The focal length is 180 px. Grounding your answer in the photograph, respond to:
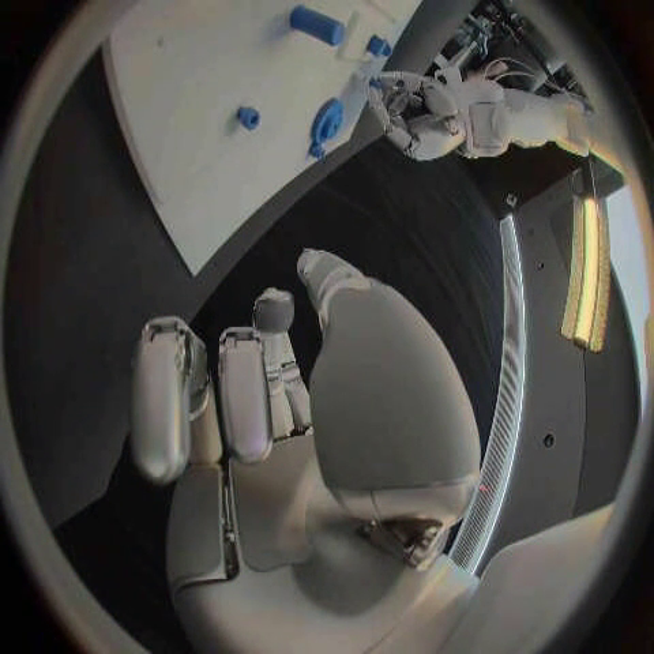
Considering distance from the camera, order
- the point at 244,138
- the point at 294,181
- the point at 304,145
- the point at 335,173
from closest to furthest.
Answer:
the point at 244,138
the point at 304,145
the point at 294,181
the point at 335,173

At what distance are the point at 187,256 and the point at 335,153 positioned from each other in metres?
0.35

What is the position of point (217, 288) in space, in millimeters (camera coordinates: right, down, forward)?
(-180, -52, 280)

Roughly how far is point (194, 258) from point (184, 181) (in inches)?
3.28

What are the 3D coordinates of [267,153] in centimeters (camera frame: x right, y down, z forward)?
(-6.2, -15.6, 16.5)

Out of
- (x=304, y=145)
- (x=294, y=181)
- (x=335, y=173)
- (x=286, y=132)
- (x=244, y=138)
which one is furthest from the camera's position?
(x=335, y=173)

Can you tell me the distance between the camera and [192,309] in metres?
0.23

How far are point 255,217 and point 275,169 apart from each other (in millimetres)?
67

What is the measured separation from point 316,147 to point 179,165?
0.21 meters

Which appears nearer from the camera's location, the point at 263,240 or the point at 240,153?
the point at 240,153

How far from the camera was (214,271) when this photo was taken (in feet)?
0.77

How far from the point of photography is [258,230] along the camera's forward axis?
0.28 metres

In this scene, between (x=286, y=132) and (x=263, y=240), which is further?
(x=263, y=240)

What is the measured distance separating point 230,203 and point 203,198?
0.05m

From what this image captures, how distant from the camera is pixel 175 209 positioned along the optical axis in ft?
0.35

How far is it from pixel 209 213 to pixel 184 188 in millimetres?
47

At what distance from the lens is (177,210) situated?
0.11 metres

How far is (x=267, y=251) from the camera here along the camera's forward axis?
325mm

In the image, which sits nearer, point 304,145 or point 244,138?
point 244,138

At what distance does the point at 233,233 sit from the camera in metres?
0.22

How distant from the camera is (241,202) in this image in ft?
0.62

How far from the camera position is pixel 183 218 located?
12.0cm

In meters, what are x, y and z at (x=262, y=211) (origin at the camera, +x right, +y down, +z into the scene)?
(-0.093, -0.142, 0.254)
